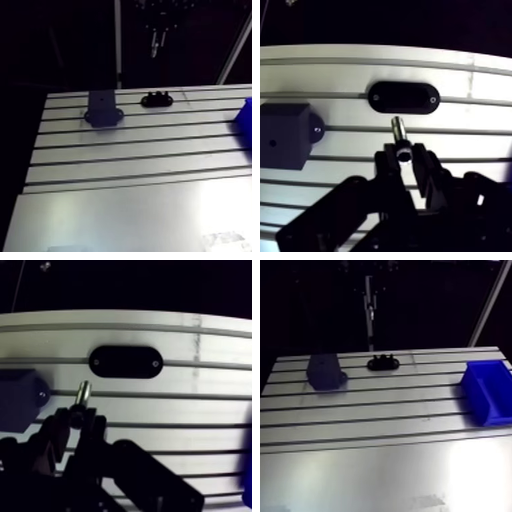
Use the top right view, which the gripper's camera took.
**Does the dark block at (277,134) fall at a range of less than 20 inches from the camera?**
yes

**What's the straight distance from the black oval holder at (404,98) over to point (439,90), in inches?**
2.3

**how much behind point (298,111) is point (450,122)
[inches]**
2.7

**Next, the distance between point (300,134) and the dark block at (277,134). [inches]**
1.2

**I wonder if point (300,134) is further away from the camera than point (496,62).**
no

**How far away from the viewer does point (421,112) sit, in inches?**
14.4

